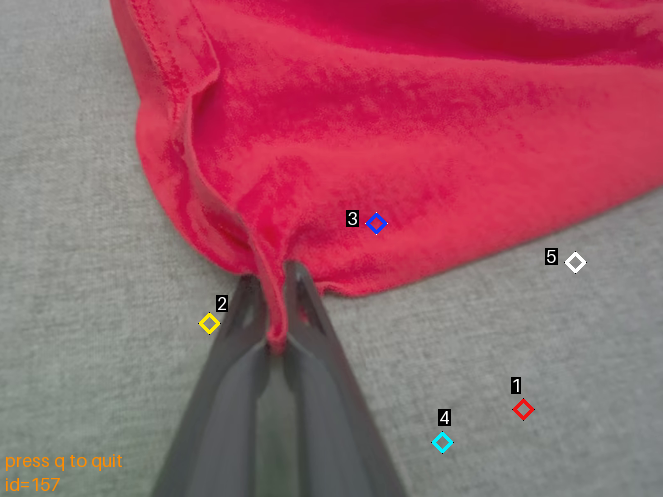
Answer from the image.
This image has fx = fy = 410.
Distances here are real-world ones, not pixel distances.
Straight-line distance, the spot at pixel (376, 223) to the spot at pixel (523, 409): 5.4 cm.
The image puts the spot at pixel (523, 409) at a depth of 9.1 cm.
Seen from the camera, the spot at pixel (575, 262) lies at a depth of 11.2 cm.
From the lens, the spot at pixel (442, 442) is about 8.6 cm away.
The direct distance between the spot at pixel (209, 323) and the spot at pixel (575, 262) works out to 9.5 cm.
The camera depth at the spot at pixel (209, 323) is 9.1 cm.
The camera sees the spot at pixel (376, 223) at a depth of 10.9 cm.
